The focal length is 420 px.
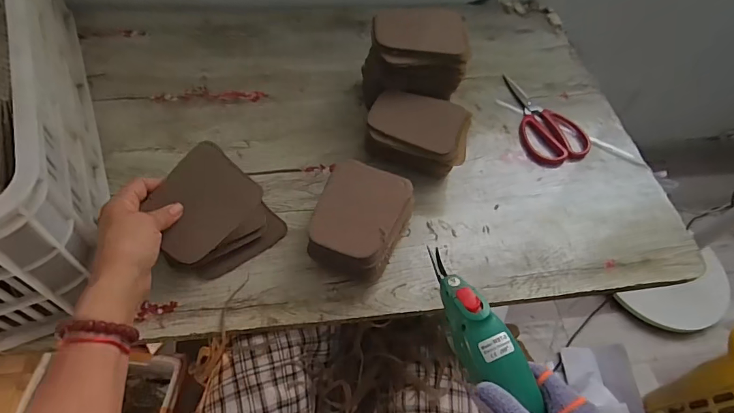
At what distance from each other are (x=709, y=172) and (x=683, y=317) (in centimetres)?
64.1

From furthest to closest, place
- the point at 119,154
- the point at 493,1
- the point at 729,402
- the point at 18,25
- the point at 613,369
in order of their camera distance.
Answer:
the point at 613,369 → the point at 493,1 → the point at 729,402 → the point at 119,154 → the point at 18,25

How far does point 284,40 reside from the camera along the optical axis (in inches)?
30.18

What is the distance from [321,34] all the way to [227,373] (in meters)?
0.61

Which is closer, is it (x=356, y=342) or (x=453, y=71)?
(x=356, y=342)

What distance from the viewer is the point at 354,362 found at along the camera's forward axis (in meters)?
0.52

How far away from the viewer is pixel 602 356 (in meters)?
1.04

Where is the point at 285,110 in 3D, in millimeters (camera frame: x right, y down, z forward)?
(-127, -150, 659)

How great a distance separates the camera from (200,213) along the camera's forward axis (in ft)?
1.47

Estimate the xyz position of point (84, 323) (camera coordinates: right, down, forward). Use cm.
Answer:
(-21.8, 9.0, 31.9)

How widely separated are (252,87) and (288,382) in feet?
1.52

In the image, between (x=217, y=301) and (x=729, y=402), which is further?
(x=729, y=402)

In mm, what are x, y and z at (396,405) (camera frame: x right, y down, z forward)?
(36, 244, 510)

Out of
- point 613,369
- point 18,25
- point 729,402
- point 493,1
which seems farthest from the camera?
point 613,369

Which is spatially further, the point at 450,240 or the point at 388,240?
the point at 450,240

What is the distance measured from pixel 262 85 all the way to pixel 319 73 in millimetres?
100

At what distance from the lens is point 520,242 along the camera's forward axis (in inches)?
21.78

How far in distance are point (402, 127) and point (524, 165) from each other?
0.681 ft

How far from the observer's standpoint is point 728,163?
1.42m

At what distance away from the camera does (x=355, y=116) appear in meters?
0.66

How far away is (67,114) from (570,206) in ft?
2.18

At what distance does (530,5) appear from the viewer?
34.54 inches

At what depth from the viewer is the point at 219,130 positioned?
2.048 feet
